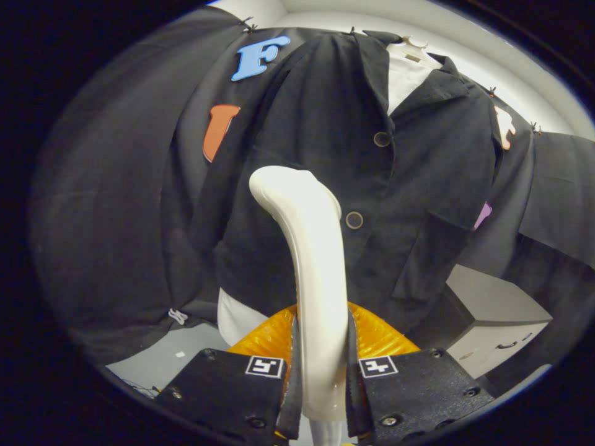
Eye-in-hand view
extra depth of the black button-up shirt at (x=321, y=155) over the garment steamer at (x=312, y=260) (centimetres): 11.2
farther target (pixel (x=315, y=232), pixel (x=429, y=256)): pixel (x=429, y=256)
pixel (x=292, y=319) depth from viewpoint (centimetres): 11.0
